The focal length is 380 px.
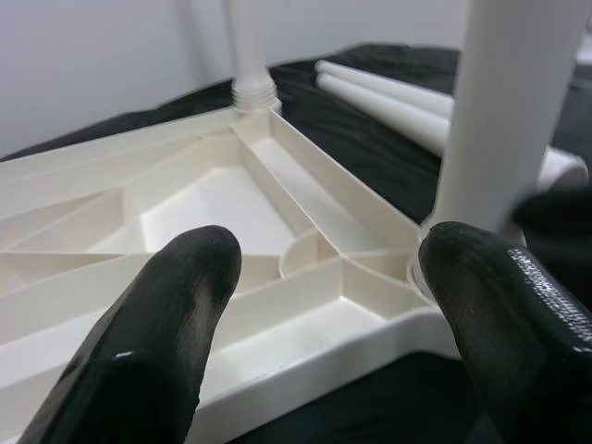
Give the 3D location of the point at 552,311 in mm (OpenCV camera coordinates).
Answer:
(41, 15, 60)

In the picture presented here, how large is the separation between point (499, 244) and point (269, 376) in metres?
0.11

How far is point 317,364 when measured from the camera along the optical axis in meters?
0.16

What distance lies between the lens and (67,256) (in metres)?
0.24

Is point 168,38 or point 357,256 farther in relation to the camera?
point 168,38

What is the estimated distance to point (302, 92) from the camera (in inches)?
18.80

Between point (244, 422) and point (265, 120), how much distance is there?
0.30 metres

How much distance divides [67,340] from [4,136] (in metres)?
0.34

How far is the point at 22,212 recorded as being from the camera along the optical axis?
280 mm

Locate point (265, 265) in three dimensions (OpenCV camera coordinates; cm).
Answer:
(-2.0, 2.7, 22.3)

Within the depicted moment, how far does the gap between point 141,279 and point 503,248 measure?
0.07 metres

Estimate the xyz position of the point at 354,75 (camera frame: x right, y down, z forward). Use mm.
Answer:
(70, -182, 471)

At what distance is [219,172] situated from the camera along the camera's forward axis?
0.33 metres

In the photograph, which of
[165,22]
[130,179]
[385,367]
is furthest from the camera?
[165,22]

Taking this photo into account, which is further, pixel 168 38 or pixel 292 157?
pixel 168 38

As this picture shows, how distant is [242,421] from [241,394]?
0.052 feet

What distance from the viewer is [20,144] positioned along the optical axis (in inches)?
16.76

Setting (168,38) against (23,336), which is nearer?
(23,336)

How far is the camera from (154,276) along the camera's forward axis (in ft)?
0.23

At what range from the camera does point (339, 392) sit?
17.4 cm

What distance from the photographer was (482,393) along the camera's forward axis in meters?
0.07

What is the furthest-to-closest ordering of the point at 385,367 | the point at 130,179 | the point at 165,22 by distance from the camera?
1. the point at 165,22
2. the point at 130,179
3. the point at 385,367

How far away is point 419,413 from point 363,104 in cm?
32.0
